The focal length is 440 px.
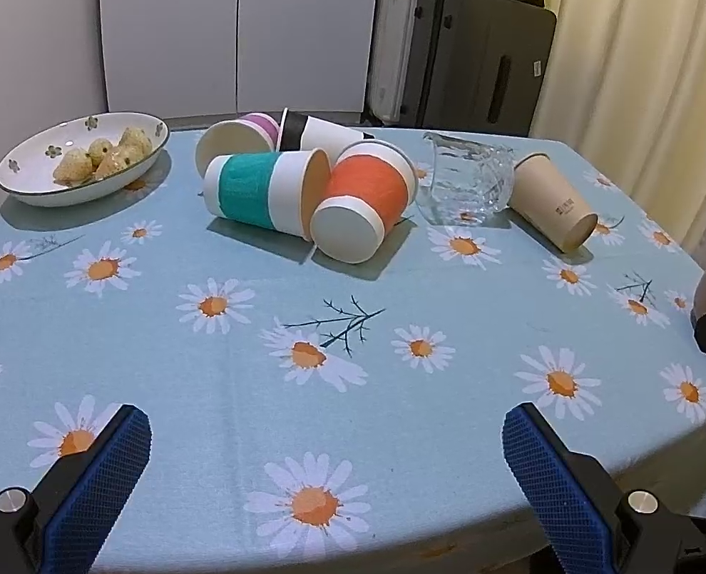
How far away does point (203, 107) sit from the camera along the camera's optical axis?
4.933 feet

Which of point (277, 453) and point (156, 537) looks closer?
point (156, 537)

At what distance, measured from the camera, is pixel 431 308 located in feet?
1.041

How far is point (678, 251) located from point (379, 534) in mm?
500

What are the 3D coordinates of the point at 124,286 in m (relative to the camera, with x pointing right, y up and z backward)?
(-0.169, 0.000, -0.295)

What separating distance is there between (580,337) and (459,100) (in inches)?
42.44

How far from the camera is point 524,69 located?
3.811ft

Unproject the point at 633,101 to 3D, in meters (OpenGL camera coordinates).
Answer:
(0.747, 0.484, -0.916)

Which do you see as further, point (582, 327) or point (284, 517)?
point (582, 327)

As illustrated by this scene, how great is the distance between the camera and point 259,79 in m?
1.490

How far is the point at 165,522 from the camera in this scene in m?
0.178

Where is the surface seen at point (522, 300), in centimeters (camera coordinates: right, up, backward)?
(13.6, -1.1, -33.7)

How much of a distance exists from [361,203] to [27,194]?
306mm

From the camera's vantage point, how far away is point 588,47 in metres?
1.002

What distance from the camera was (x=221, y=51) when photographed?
1.377 m

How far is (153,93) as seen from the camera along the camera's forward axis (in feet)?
4.619

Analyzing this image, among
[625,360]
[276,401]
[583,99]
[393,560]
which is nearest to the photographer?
[393,560]

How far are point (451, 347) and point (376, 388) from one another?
64 millimetres

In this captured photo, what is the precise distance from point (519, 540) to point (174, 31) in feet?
5.434

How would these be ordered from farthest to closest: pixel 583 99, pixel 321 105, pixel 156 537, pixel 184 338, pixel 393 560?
pixel 321 105 > pixel 583 99 > pixel 184 338 > pixel 393 560 > pixel 156 537

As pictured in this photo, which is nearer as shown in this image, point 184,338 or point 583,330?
point 184,338

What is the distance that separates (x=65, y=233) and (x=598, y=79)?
4.232ft

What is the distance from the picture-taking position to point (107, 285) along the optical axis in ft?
0.965
